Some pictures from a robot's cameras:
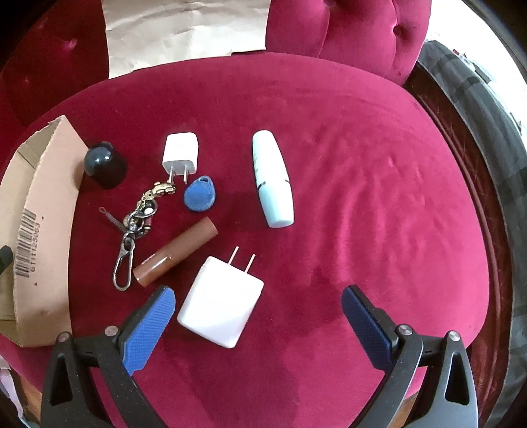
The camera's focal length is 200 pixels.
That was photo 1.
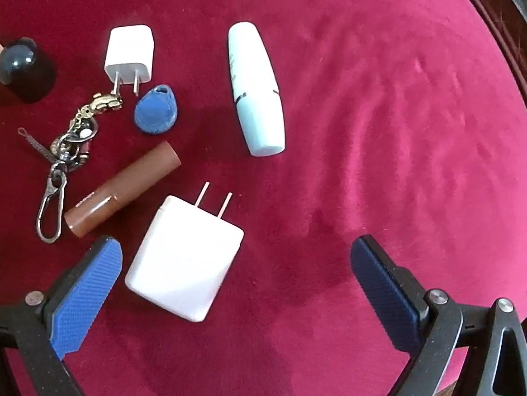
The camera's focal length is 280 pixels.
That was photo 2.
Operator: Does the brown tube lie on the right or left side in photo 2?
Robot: Left
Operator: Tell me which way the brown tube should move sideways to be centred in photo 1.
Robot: Right
